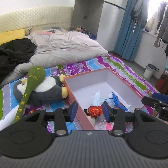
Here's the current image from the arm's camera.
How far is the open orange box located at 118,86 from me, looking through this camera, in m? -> ~0.580 m
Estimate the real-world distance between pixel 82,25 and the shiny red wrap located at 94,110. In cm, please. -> ~212.6 cm
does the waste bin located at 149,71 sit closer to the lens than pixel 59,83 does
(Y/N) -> N
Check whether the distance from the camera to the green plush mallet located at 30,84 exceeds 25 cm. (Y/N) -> Y
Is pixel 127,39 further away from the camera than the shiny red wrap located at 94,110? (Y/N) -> Y
